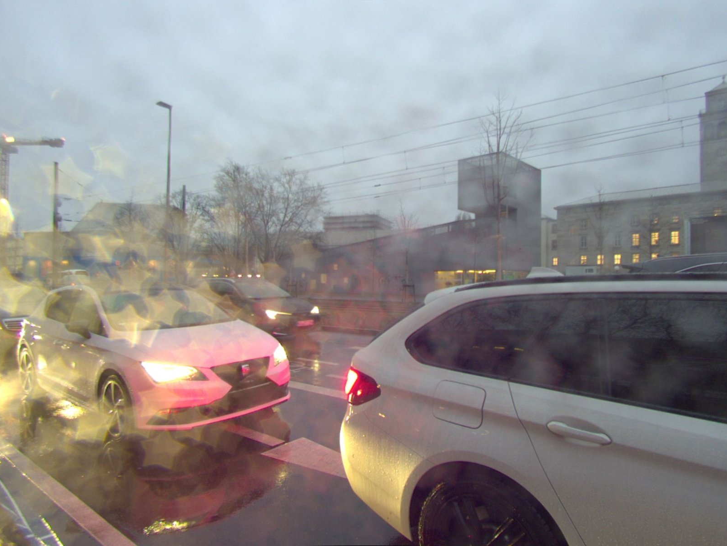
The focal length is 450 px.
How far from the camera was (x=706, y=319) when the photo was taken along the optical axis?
1647 millimetres

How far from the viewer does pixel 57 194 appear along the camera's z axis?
112 ft

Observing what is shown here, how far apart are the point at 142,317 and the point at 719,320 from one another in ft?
22.6

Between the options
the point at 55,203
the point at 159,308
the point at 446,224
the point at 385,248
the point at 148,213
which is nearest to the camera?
the point at 159,308

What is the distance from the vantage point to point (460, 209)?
148 ft

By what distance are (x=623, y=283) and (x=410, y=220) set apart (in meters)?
24.5

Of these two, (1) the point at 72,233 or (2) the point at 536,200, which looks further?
(2) the point at 536,200

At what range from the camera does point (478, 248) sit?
4357 centimetres

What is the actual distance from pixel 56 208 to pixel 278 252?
45607 mm

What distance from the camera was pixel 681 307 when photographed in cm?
170

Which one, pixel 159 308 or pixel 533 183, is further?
pixel 533 183

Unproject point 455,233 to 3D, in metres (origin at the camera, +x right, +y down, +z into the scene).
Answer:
(9.24, -3.88, 45.32)

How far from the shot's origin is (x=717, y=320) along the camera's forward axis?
1632 mm

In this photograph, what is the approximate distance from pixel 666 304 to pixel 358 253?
52.9 m

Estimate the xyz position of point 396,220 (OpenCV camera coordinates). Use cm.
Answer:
(194, -295, 2634)

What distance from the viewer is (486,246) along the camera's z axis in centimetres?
4309

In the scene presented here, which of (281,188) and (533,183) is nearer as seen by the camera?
(533,183)

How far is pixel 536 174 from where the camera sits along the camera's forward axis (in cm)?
4836

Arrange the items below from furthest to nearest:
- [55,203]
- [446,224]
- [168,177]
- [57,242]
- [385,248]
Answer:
1. [385,248]
2. [446,224]
3. [55,203]
4. [57,242]
5. [168,177]

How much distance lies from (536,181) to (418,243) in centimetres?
1420

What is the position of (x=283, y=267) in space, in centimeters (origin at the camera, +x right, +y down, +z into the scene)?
(-1134, -74, 6490)

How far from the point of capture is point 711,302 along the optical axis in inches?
64.7

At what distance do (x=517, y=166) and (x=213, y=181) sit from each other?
239 ft
